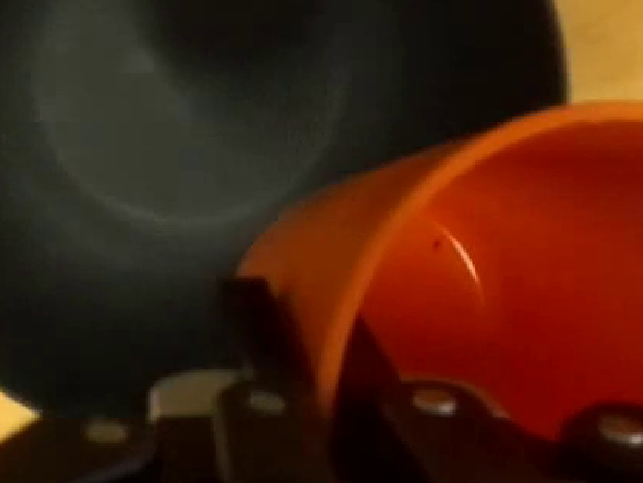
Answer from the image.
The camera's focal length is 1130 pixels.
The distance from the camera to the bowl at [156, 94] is 33.0 cm.
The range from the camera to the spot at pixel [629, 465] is 12.5 cm.
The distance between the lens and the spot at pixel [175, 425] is 13.1 cm.
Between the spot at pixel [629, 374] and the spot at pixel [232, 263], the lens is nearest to the spot at pixel [629, 374].
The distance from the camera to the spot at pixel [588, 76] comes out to 35.7 cm.
